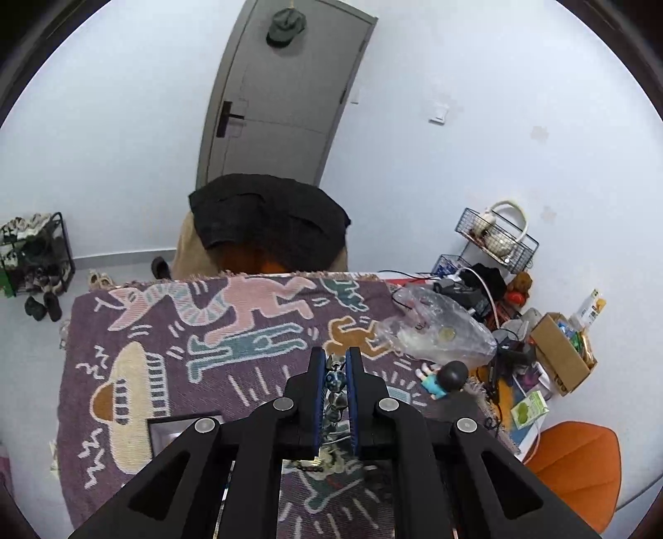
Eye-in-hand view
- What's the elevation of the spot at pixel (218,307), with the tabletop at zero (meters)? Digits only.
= 0.000
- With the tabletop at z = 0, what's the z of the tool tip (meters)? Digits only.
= 0.264
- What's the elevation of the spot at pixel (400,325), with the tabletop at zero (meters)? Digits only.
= 0.033
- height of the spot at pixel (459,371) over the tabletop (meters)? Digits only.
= 0.080
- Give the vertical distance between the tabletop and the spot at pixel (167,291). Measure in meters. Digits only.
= 0.018
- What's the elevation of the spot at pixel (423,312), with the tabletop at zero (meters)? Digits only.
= 0.065
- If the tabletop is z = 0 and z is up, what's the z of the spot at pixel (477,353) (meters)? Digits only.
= 0.088
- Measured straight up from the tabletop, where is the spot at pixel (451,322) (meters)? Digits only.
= 0.076
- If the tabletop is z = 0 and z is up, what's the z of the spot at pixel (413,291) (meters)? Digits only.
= 0.081
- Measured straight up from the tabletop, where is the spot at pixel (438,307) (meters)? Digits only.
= 0.076
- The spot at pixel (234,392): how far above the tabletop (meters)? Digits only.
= 0.000
